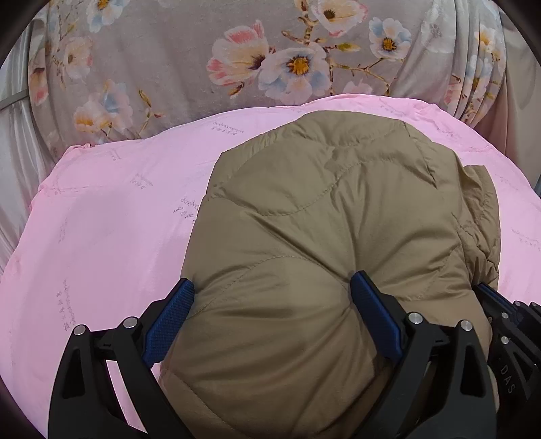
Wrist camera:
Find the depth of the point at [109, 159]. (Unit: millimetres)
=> 438
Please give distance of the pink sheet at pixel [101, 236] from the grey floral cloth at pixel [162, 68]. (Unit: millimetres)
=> 479
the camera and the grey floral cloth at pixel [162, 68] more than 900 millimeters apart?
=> No
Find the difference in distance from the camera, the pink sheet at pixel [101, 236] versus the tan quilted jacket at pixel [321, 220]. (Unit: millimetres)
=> 135
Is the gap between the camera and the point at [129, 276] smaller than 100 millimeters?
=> No
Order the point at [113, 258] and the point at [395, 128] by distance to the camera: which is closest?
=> point at [395, 128]
